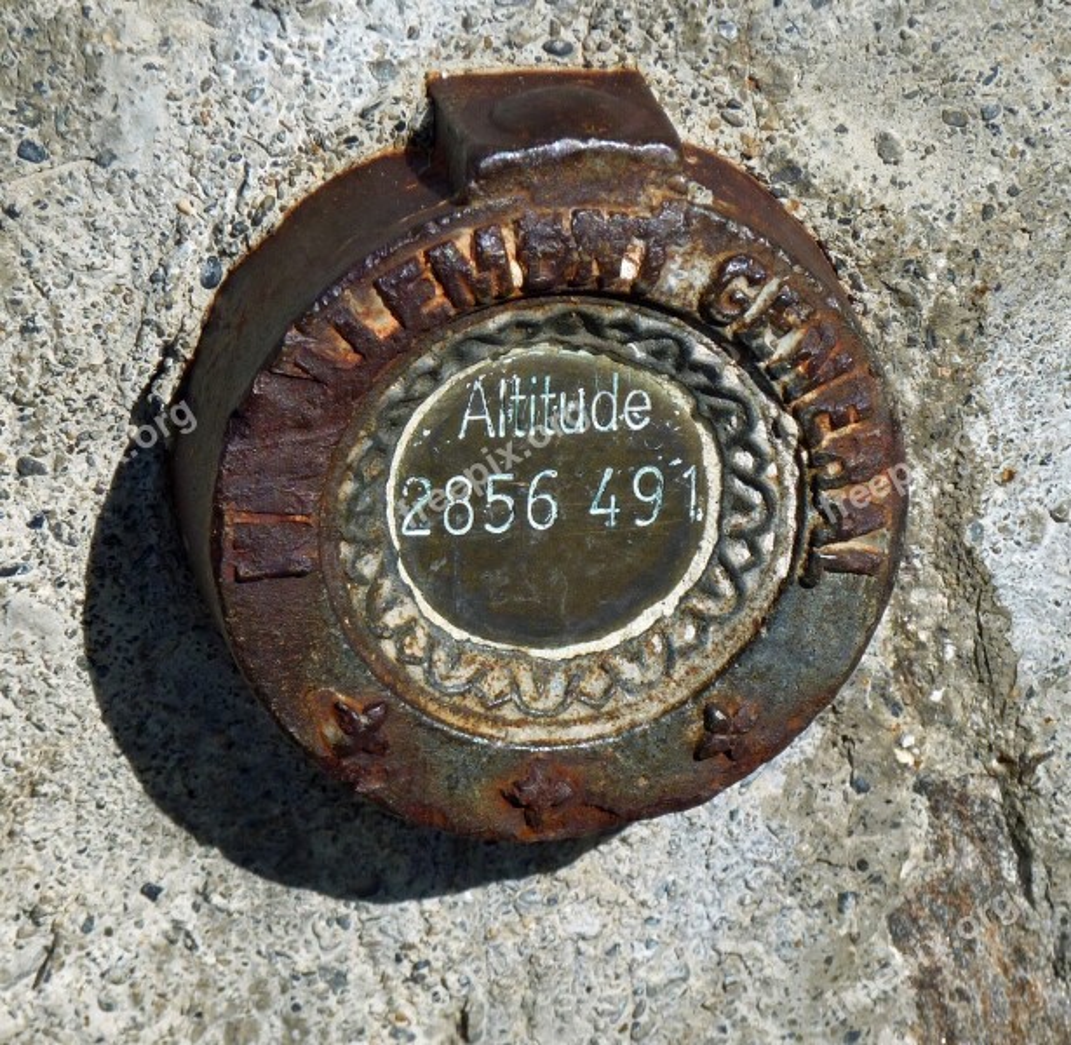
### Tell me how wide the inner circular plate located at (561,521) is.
6.2 centimeters

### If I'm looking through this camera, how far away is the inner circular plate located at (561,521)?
27.9 centimeters

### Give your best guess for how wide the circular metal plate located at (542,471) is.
8.9 centimeters

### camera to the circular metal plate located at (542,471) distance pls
27.7 centimeters

